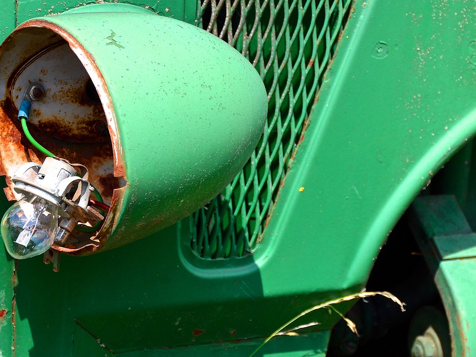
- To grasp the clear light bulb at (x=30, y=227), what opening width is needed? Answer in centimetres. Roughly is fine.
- Approximately 4 centimetres.
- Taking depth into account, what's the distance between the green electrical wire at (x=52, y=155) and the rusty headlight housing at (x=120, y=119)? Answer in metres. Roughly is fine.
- Approximately 0.10 metres.
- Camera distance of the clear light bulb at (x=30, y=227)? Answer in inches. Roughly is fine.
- Approximately 28 inches.
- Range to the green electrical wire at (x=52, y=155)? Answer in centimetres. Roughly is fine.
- Approximately 75 centimetres.
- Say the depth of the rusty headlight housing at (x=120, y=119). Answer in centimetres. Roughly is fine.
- Approximately 66 centimetres.
